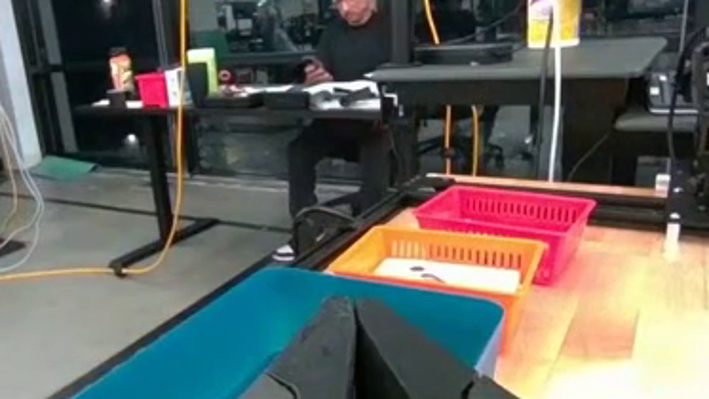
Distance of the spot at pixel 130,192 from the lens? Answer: 4.22 meters
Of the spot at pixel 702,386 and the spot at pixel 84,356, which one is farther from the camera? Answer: the spot at pixel 84,356
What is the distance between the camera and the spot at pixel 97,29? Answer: 4.42 meters
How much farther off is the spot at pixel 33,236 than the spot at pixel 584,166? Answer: 2.36 meters
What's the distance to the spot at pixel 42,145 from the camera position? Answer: 4.92 meters
